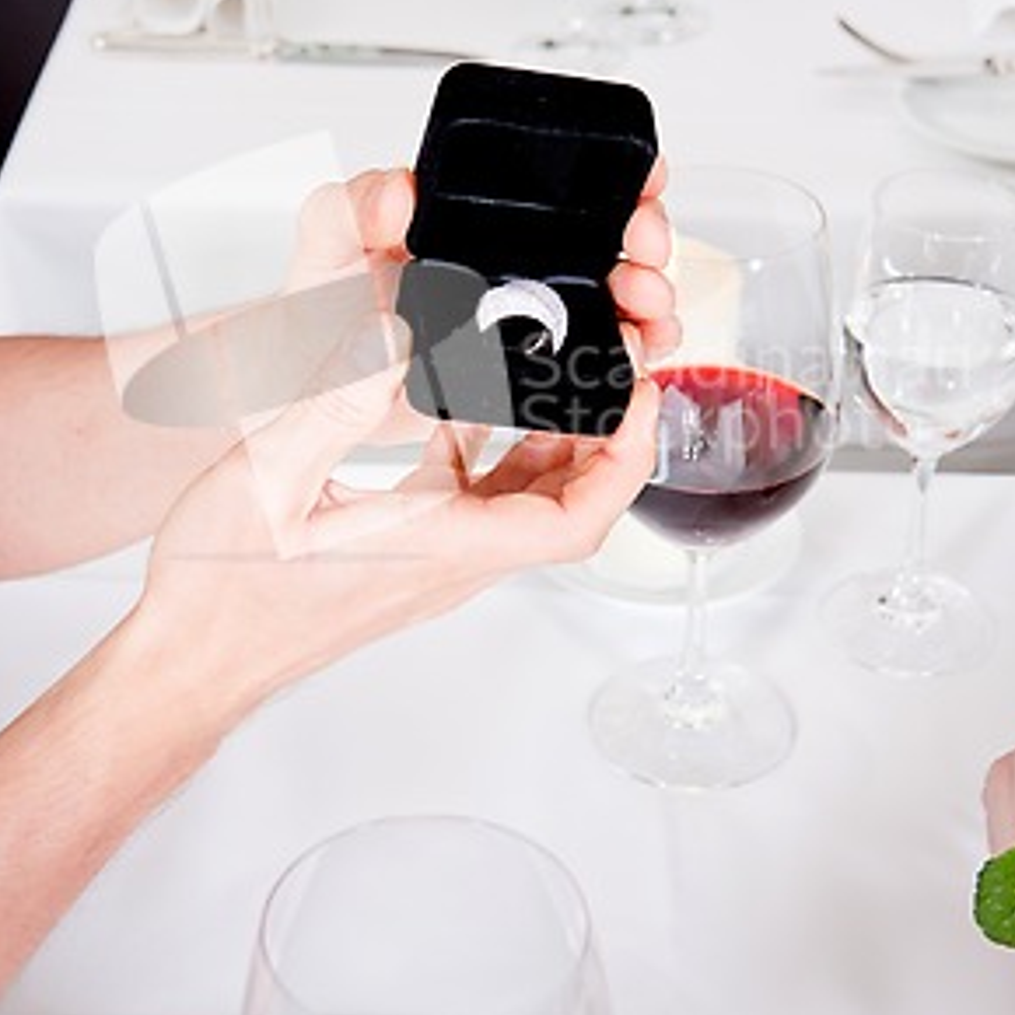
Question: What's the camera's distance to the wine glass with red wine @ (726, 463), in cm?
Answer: 132.4

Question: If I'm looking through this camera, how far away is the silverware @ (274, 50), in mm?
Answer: 1873

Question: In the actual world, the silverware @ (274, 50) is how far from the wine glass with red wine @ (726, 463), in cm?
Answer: 62.2

